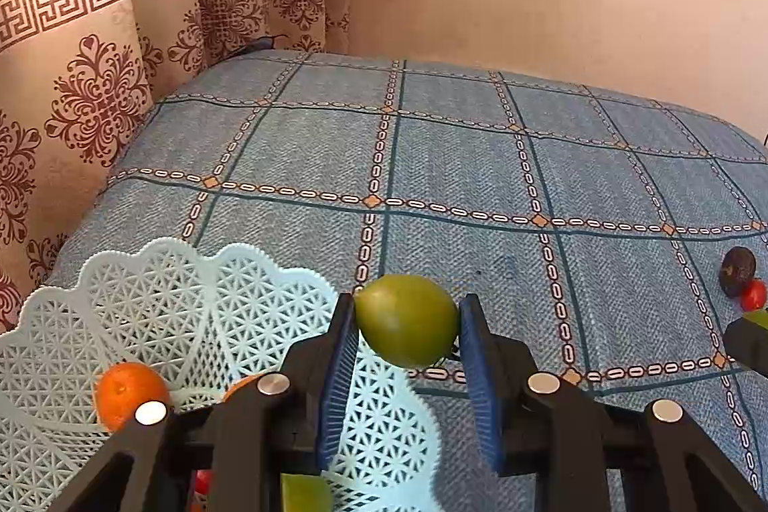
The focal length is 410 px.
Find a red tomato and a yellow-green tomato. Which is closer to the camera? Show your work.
Red tomato: pixel (753, 298), depth: about 23.3 cm
Yellow-green tomato: pixel (408, 320), depth: about 10.5 cm
Depths: 10.5 < 23.3
Closer to the camera: yellow-green tomato
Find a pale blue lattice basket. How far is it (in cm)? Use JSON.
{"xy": [217, 320], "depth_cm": 18.9}
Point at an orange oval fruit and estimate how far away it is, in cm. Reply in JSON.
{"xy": [128, 383], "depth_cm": 14.4}
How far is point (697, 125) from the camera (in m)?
0.47
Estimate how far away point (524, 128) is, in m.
0.41
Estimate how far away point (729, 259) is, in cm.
25.6
